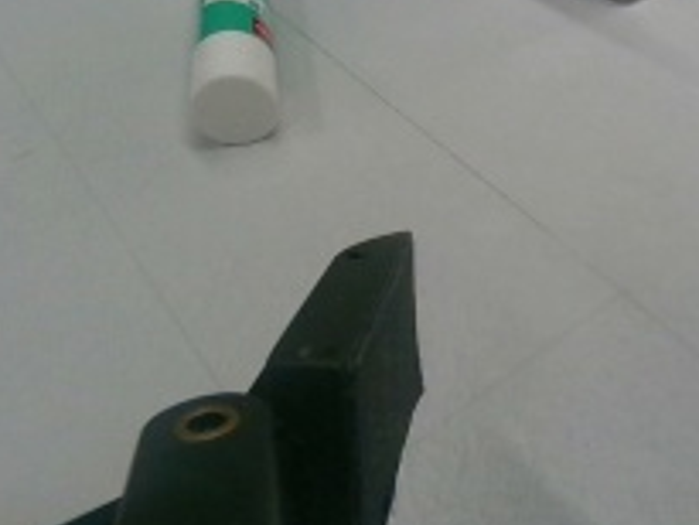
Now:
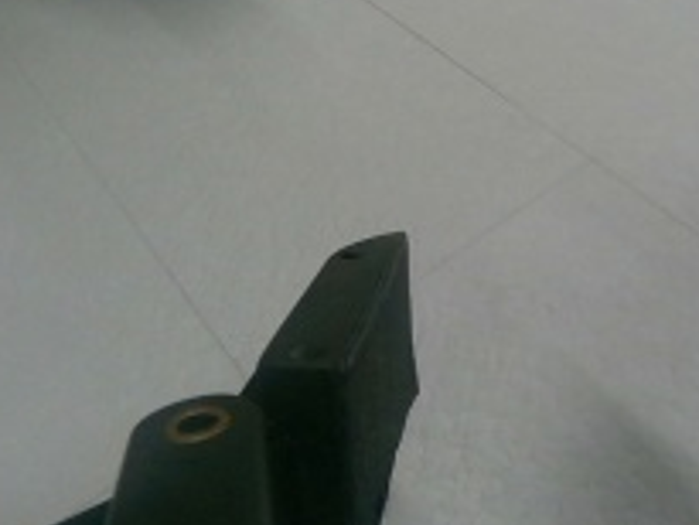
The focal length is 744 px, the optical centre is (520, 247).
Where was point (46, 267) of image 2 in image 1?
[100, 378]
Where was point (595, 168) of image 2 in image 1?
[623, 301]
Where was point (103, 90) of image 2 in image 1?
[156, 197]
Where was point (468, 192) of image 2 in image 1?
[504, 320]
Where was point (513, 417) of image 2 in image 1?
out of view
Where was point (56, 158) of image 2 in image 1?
[110, 265]
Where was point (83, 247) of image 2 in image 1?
[136, 359]
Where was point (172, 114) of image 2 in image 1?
[221, 225]
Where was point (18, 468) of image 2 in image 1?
out of view
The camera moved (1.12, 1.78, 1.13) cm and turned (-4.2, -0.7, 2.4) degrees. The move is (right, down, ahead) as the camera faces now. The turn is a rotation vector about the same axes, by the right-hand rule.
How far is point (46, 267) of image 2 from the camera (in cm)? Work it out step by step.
In image 1: (100, 378)
Lens distortion: small
Without the rotation = (100, 378) rotated by (4.2, 0.7, -2.4) degrees = (121, 339)
Shift in x = 121 - 46 = 75 px
Pixels from centre = 121 - 520 = -399 px
Depth = (focal length * move right - pixels from centre * move ahead) / shift = (744 * 1.12 - (-399) * 1.13) / 75 = (833.28 - (-450.87)) / 75 = 1284.15 / 75 = 17.1 cm
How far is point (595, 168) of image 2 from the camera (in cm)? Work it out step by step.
In image 1: (623, 301)
Lens distortion: small
Without the rotation = (623, 301) rotated by (4.2, 0.7, -2.4) degrees = (633, 242)
Shift in y = 242 - 168 = 74 px
Pixels from centre = 242 - 247 = -5 px
Depth = (focal length * move down - pixels from centre * move ahead) / shift = (744 * 1.78 - (-5) * 1.13) / 74 = (1324.32 - (-5.65)) / 74 = 1329.97 / 74 = 18.0 cm
